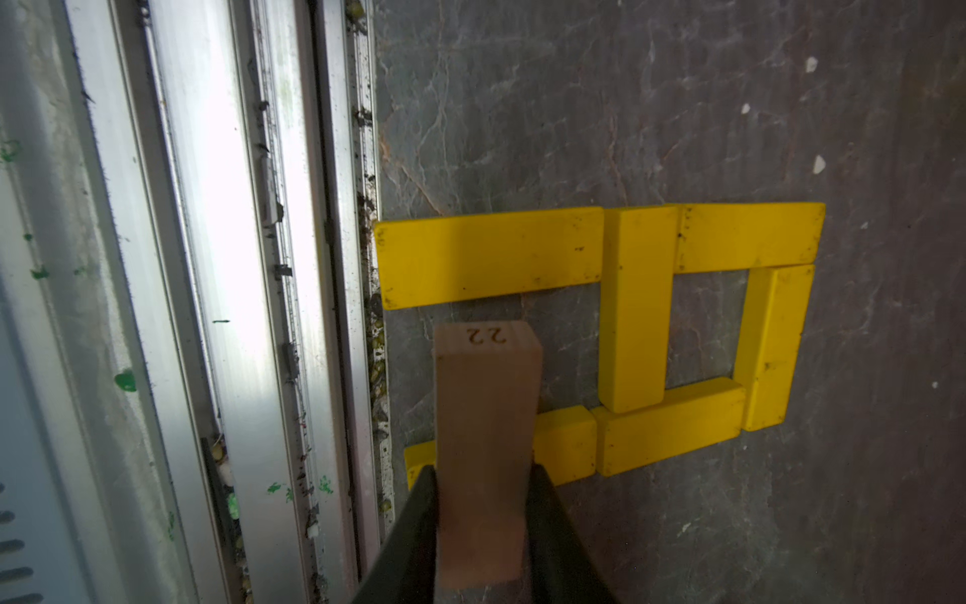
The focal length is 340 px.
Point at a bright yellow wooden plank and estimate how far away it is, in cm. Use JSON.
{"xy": [780, 288], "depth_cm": 18.0}
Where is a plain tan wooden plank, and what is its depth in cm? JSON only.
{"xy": [488, 355], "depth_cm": 7.7}
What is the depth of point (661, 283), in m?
0.155
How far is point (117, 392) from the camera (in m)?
0.117
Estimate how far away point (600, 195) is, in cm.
15.3
